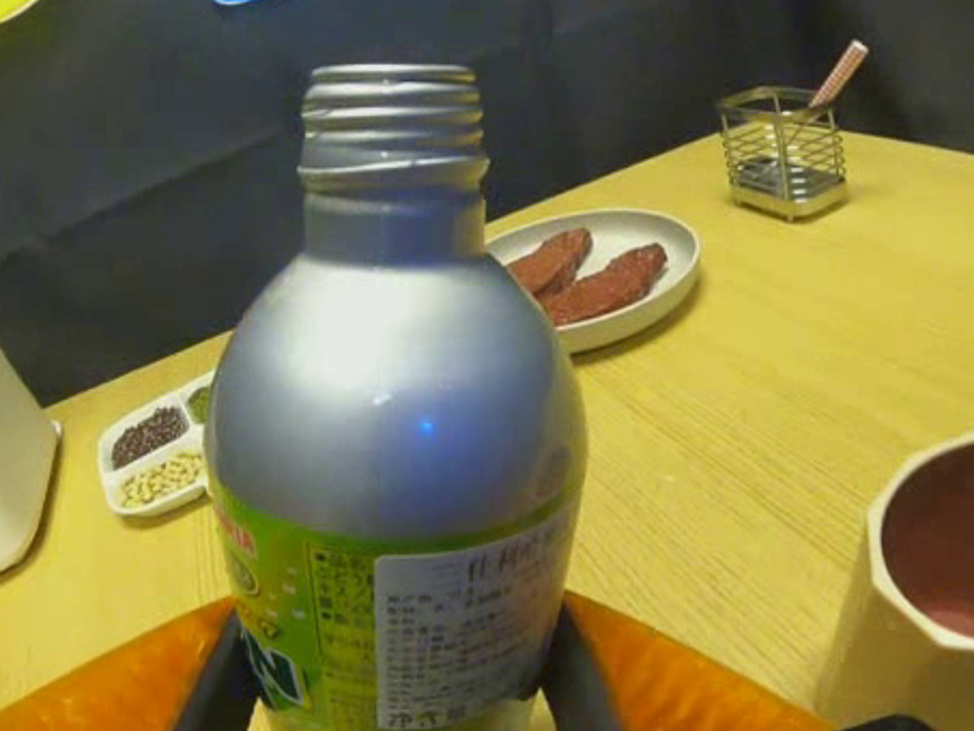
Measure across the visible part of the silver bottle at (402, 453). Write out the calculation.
Real span ≈ 5.4 cm
Opposite edges: (207, 453), (581, 453)
Apparent span = 581 − 207 = 374 px
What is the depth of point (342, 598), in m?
0.093
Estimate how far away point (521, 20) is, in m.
0.738
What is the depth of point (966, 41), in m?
0.626
